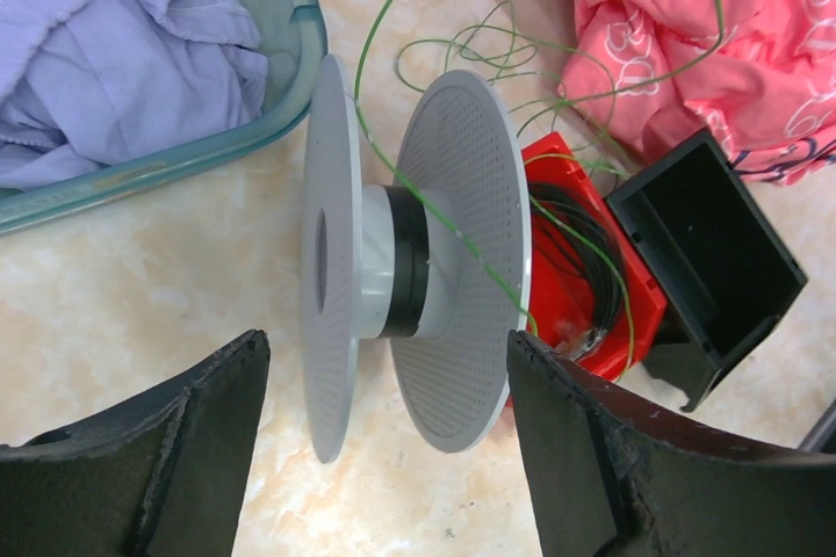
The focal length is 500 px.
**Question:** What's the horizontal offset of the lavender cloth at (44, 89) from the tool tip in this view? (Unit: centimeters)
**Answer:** Left: 19.1 centimeters.

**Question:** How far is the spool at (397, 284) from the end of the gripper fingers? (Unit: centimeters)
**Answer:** ~8.7 centimeters.

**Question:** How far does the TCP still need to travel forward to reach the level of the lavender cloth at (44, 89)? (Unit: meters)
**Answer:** ~0.178 meters.

